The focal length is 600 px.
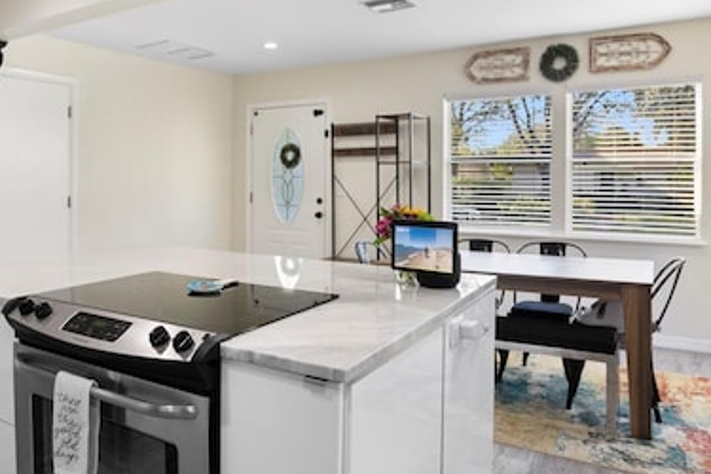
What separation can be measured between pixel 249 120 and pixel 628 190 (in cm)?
368

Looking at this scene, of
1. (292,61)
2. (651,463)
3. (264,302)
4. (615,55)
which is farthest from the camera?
(292,61)

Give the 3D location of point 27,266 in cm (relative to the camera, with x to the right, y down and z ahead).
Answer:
(-136, 13, 234)

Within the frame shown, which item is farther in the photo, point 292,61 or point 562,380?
point 292,61

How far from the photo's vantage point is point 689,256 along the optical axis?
15.8 feet

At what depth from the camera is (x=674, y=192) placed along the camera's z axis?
15.8 feet

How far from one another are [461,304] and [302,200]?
449 cm

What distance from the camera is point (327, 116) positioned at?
6.04 meters

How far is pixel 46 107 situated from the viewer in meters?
4.26

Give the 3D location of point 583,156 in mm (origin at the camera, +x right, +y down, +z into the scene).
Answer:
(1787, -667, 5066)

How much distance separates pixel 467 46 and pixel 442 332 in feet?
13.2

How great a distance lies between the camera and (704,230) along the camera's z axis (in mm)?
4750

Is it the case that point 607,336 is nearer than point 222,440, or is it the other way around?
point 222,440

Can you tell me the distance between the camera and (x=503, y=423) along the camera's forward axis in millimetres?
3387

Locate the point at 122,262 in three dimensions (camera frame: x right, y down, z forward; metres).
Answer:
(-1.01, 0.11, 2.51)

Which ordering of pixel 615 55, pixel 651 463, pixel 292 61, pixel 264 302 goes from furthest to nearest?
pixel 292 61 → pixel 615 55 → pixel 651 463 → pixel 264 302

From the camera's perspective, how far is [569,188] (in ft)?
16.8

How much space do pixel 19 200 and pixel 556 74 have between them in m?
4.29

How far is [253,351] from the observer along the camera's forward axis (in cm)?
129

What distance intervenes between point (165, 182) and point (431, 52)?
275cm

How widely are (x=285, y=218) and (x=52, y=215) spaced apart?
2.54 m

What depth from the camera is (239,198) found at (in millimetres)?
6547

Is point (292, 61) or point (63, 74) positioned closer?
point (63, 74)
